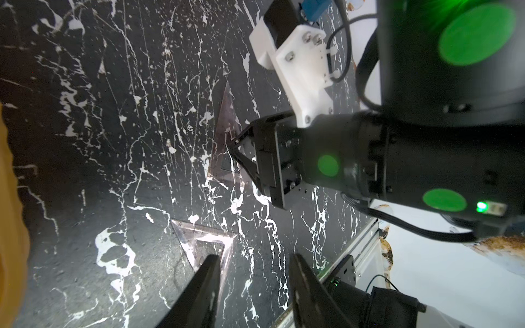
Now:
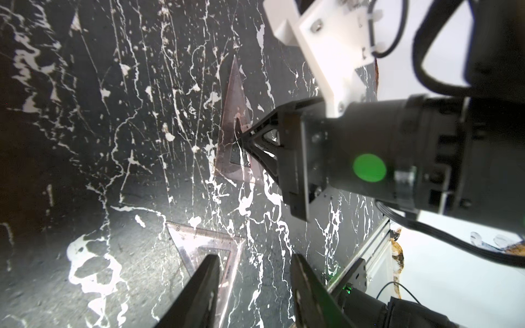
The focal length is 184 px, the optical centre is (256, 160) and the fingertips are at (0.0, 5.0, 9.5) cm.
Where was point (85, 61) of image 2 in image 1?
[108, 96]
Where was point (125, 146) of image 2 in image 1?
[137, 158]
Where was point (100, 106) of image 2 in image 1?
[119, 128]
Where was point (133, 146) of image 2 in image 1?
[143, 158]
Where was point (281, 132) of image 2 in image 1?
[258, 140]
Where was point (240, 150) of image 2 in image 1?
[231, 158]
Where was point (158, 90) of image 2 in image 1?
[162, 113]
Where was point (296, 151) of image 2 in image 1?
[273, 154]
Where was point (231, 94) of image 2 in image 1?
[223, 113]
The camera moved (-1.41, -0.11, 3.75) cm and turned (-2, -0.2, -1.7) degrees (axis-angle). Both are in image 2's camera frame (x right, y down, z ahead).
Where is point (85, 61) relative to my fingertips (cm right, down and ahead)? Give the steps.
Match in image 1: (108, 96)
Lens distortion: small
Without the rotation = (108, 96) rotated by (2, 0.2, 1.7) degrees = (109, 84)
Parallax in x = 109 - 85 = 24 px
Pixels from centre = 109 - 256 = -147 px
Depth = (focal length · move right - pixels from centre · move ahead) / parallax = (184 · (-1.41) - (-147) · 3.75) / 24 = (-259.44 - (-551.25)) / 24 = 291.81 / 24 = 12.2 cm
Right of the camera ≈ -11.4 cm
Down from the camera ≈ -6.2 cm
From the fingertips = (right, down, depth) - fingertips = (-11.4, -6.2, 12.2) - (0.0, 5.0, 9.5) = (-11.4, -11.2, 2.7) cm
Between the fingers? no
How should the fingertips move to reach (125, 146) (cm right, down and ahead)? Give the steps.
Match in image 1: (137, 158)
Lens distortion: small
Without the rotation = (137, 158) rotated by (2, 0.2, 1.7) degrees = (138, 148)
Parallax in x = 138 - 125 = 13 px
Pixels from centre = 138 - 256 = -118 px
Depth = (focal length · move right - pixels from centre · move ahead) / parallax = (184 · (-1.41) - (-118) · 3.75) / 13 = (-259.44 - (-442.5)) / 13 = 183.06 / 13 = 14.1 cm
Right of the camera = (x - centre x) · depth / focal length = (125 - 256) · 14.1 / 184 = -10.0 cm
Down from the camera = (y - centre y) · depth / focal length = (146 - 160) · 14.1 / 184 = -1.1 cm
From the fingertips = (right, down, depth) - fingertips = (-10.0, -1.1, 14.1) - (0.0, 5.0, 9.5) = (-10.0, -6.1, 4.6) cm
Between the fingers? no
